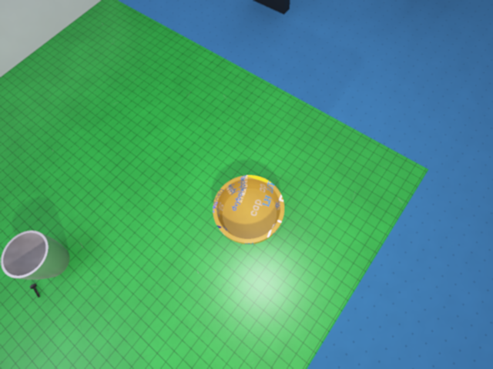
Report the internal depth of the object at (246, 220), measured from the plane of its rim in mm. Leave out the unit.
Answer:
23
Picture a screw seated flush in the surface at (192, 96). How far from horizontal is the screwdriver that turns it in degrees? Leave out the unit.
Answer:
90
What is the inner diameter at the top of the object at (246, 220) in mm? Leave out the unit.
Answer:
80
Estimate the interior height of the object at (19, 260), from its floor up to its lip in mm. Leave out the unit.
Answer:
50
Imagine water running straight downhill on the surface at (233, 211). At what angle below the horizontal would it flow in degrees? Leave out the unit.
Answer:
0
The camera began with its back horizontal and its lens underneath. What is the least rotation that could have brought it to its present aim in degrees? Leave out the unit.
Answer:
24
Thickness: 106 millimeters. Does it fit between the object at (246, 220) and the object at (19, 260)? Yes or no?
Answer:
Yes
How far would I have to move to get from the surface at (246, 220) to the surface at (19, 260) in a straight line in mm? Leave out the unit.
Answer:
281
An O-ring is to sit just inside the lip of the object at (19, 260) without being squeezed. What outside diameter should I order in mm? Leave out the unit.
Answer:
49
